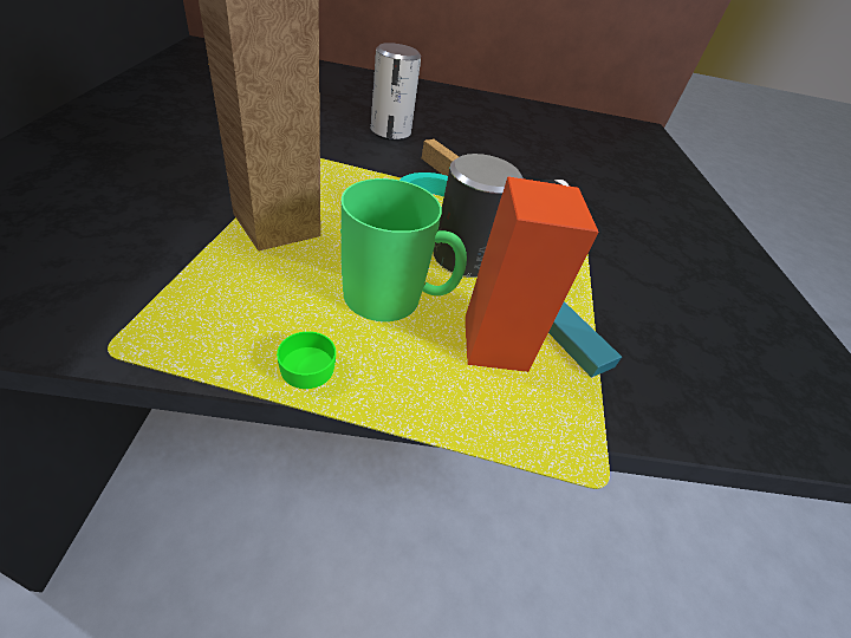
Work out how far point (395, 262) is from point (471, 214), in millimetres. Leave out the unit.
109
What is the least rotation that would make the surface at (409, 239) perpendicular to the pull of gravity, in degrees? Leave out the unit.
90
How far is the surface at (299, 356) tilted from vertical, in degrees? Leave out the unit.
89
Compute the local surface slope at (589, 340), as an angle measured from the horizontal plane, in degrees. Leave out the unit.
0
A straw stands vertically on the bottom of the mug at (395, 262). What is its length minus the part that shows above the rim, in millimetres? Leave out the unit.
101
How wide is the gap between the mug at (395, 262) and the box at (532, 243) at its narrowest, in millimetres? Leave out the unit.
12
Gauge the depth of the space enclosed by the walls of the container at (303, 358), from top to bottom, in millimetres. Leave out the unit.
18
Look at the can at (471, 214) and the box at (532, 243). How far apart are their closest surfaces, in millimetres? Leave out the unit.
61
